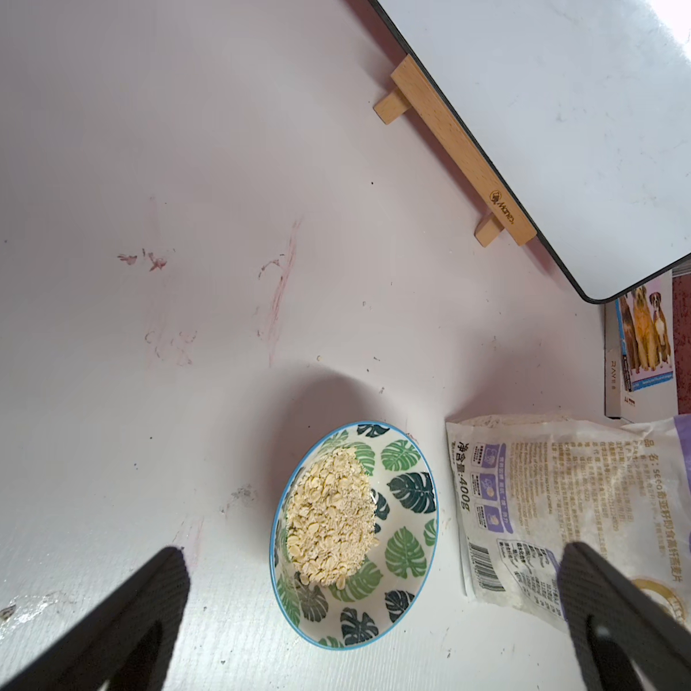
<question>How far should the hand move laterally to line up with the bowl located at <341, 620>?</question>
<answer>0.019 m left</answer>
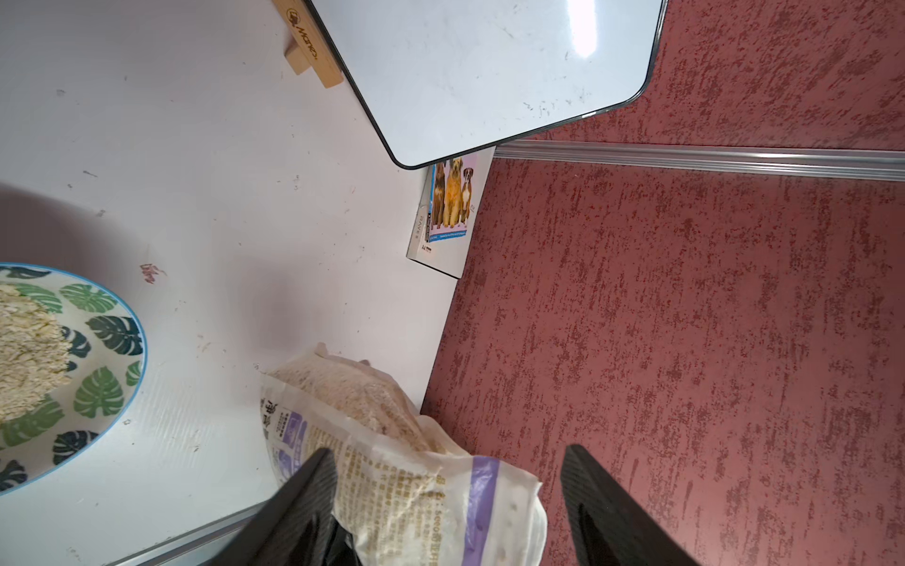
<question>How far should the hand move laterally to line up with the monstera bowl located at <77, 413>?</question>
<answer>0.243 m left</answer>
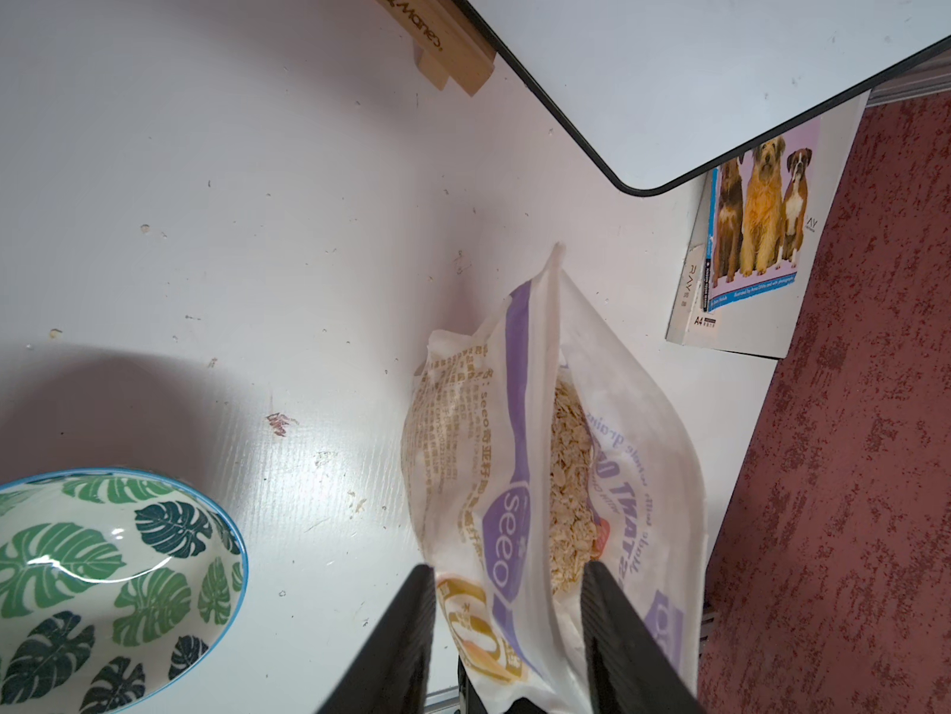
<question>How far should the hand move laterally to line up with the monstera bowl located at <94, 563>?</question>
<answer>0.218 m left</answer>
